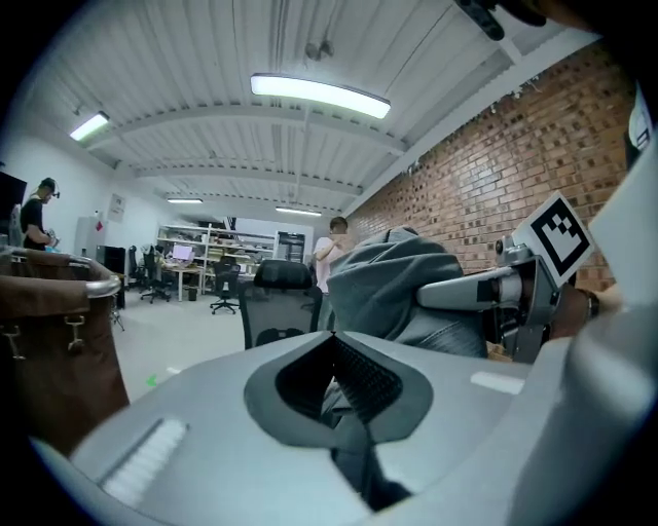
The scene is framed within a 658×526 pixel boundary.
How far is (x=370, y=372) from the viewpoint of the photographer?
66 millimetres

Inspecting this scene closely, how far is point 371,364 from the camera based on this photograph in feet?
0.215

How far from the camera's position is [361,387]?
2.80 inches

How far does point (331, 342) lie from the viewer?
0.094 m

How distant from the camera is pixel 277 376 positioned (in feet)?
0.173

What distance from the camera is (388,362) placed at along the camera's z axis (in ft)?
0.201

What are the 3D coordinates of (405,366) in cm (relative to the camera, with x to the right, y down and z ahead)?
(3.2, 5.0, 5.6)

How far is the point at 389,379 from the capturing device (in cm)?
5.5

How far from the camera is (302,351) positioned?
0.242ft

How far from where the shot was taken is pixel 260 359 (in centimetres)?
6.3
